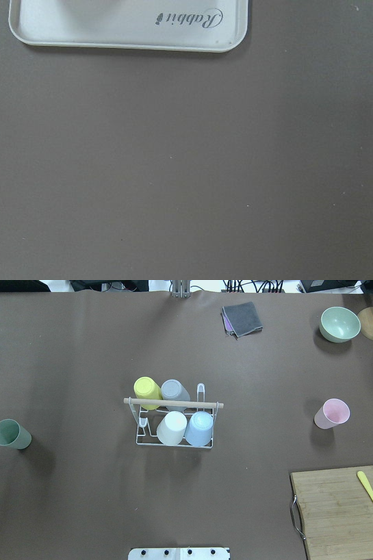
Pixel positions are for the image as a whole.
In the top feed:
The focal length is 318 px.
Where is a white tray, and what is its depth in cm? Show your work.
Pixel: (126, 31)
Edges: (9, 26), (247, 26)
Apparent size = 247 - 9 = 238 px
Real size ≈ 30.6 cm
Depth = focal length × real size / apparent size = 318 × 30.6 / 238 = 40.9 cm
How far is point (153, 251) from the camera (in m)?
0.39
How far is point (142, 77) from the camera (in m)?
0.41
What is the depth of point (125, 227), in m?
0.40
